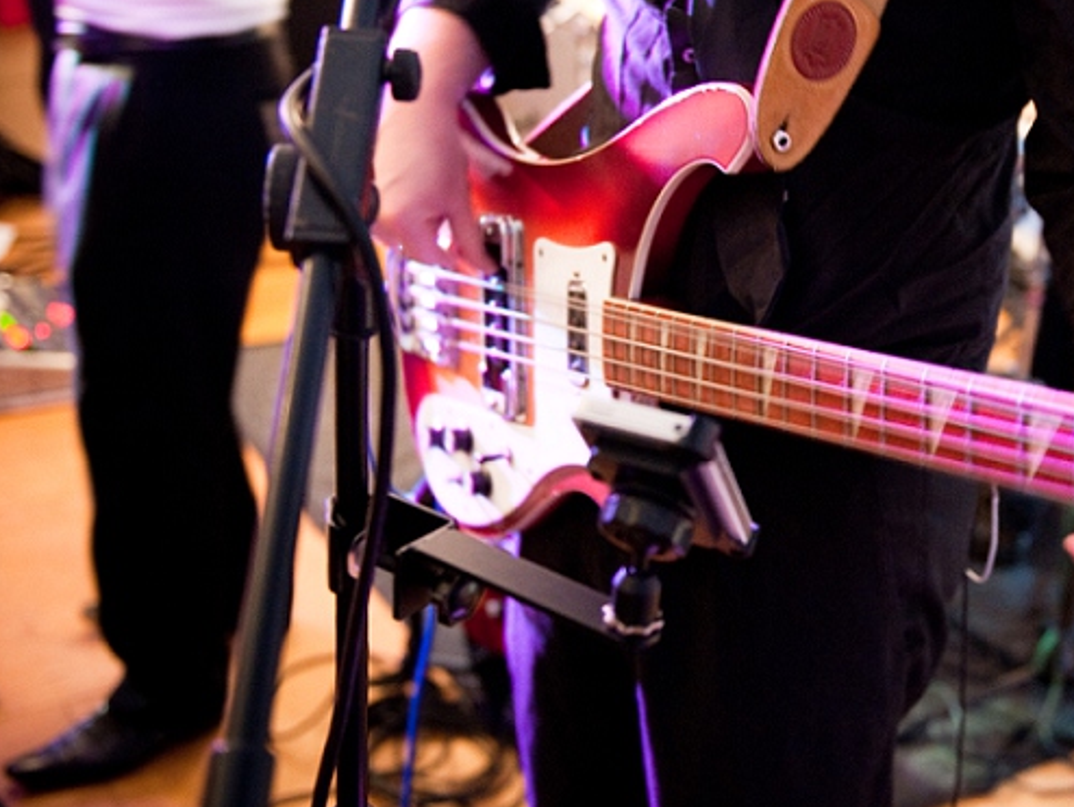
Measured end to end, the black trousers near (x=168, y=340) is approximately 88 cm.
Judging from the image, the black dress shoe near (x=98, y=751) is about 29 cm long.
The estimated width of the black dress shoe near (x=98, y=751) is 9 cm.
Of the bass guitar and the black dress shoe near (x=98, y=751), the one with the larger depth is the black dress shoe.
